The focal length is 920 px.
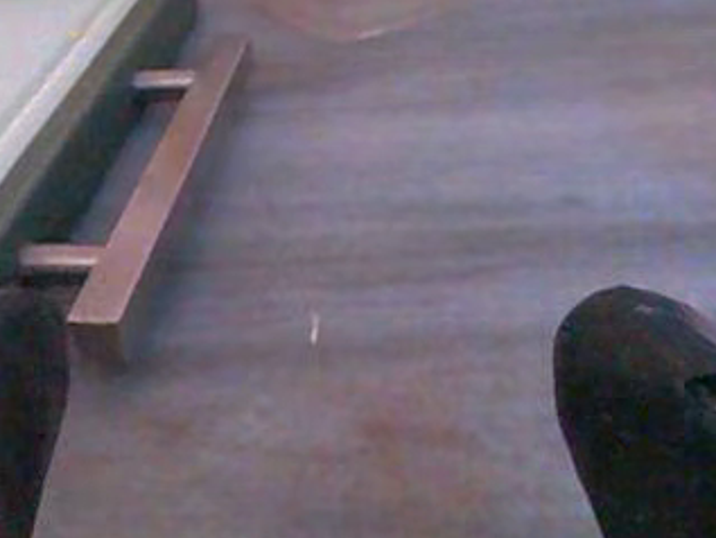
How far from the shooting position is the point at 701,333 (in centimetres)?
8.8

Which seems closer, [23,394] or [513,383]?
[23,394]

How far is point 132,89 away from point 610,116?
5.27 inches

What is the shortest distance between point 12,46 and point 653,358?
0.784 ft

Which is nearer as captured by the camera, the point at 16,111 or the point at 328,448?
the point at 328,448

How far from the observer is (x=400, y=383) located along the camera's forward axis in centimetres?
17.6

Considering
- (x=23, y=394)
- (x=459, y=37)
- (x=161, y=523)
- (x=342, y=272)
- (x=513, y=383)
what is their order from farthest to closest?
1. (x=459, y=37)
2. (x=342, y=272)
3. (x=513, y=383)
4. (x=161, y=523)
5. (x=23, y=394)

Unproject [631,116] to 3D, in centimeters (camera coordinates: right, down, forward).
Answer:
(7.2, -4.1, 25.5)

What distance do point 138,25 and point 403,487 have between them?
0.186 metres

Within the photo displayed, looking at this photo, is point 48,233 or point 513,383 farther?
point 48,233

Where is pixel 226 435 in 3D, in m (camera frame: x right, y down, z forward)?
(-0.024, 0.030, 0.166)

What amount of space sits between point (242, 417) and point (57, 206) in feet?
0.257

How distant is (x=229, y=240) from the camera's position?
21.6 centimetres

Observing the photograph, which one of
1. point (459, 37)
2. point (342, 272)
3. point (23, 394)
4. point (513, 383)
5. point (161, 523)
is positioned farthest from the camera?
point (459, 37)

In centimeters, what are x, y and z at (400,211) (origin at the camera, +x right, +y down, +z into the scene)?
(1.0, -1.4, 22.3)

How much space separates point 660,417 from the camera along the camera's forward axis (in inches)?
3.07

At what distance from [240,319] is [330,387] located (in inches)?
1.12

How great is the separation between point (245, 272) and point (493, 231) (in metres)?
0.058

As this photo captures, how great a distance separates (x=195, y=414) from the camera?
0.171 metres

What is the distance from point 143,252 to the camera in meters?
0.193

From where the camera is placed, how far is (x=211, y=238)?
0.217 m

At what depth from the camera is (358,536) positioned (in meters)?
0.148

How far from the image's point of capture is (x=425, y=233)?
215 mm
